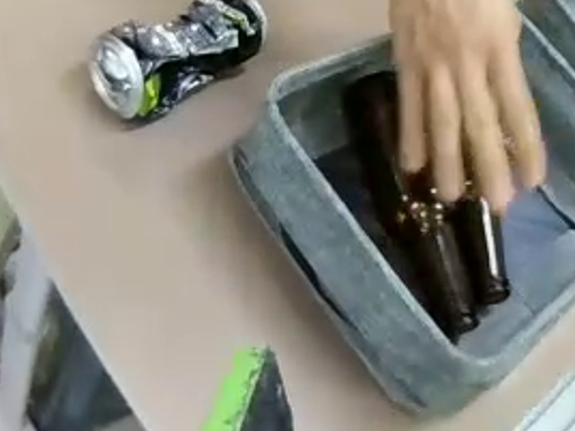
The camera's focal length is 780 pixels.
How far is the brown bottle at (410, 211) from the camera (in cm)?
55.8
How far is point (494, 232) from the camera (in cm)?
52.7
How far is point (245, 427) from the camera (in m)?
0.116
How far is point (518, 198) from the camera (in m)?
0.631
